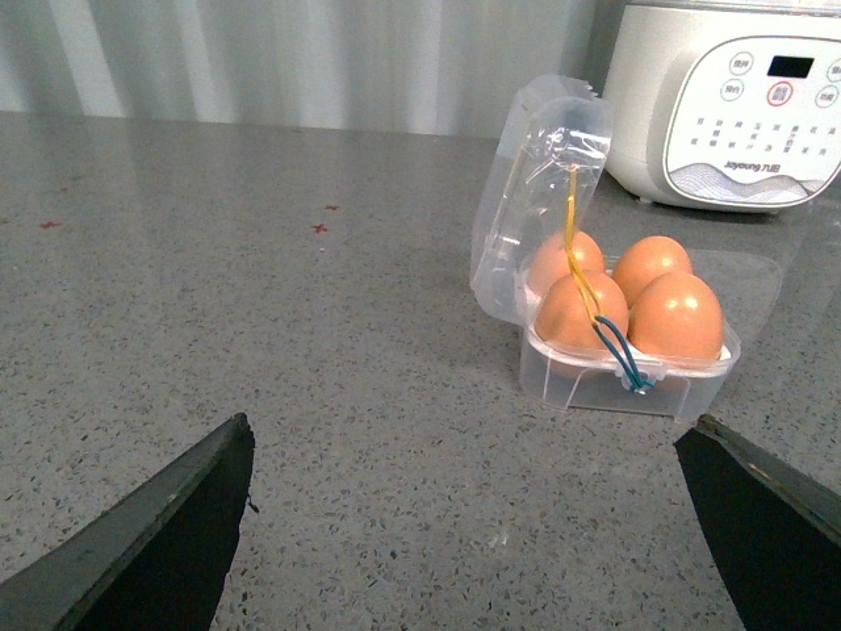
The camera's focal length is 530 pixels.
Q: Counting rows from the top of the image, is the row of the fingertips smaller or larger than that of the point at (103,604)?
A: Smaller.
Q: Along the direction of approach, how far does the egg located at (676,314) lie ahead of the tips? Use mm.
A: 123 mm.
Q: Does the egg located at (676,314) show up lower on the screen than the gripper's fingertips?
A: No.
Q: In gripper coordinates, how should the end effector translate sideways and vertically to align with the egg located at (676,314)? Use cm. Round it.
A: 10 cm right, then 4 cm down.
